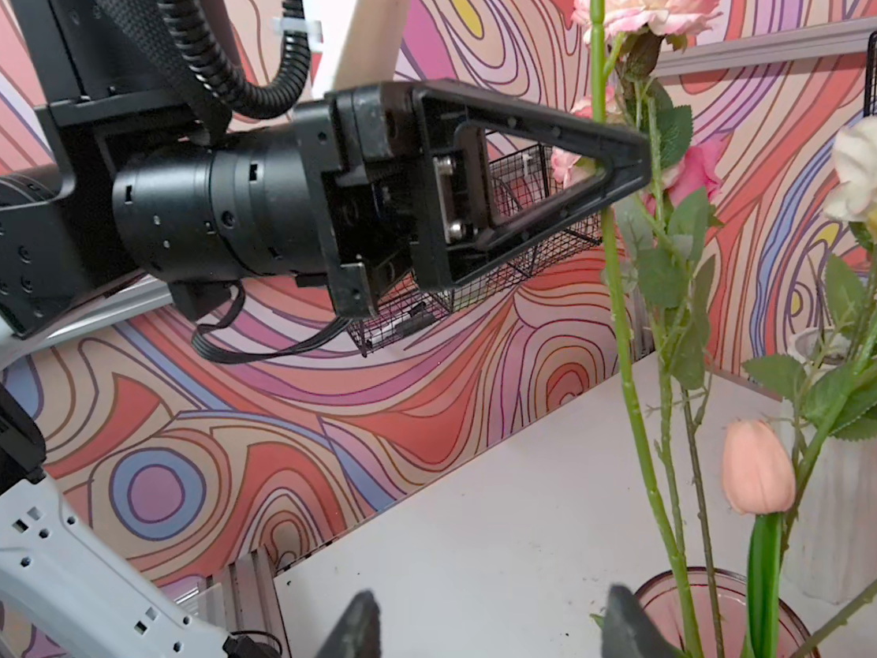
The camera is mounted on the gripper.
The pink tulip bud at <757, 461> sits 26 centimetres from the camera.
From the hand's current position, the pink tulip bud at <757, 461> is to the right.
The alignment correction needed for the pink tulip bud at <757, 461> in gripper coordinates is 14 centimetres right and 9 centimetres down.
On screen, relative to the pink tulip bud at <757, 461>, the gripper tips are lower.
